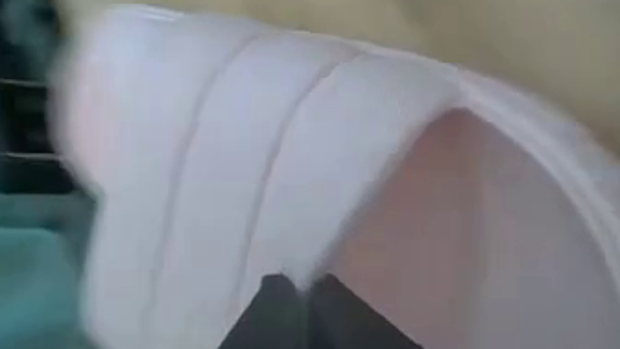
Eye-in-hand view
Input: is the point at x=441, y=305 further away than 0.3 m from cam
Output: no
